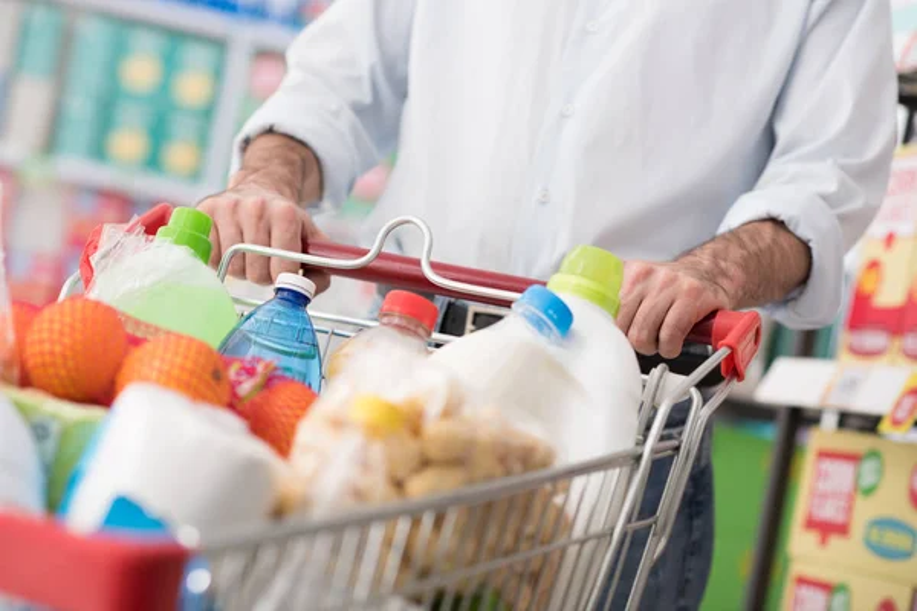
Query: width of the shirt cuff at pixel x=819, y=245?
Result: 0.12m.
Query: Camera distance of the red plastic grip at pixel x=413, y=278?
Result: 1.43m.
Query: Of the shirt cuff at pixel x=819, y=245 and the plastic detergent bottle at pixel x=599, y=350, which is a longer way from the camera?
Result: The shirt cuff.
